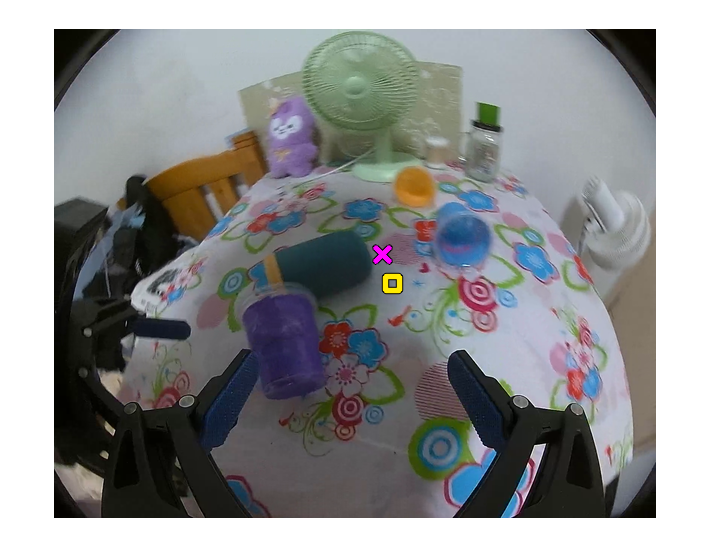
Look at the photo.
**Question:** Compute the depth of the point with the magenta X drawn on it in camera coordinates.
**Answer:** 302 millimeters

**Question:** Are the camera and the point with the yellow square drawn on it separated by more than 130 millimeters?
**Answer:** yes

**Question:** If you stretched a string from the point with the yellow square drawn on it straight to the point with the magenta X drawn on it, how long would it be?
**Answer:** 53 millimeters

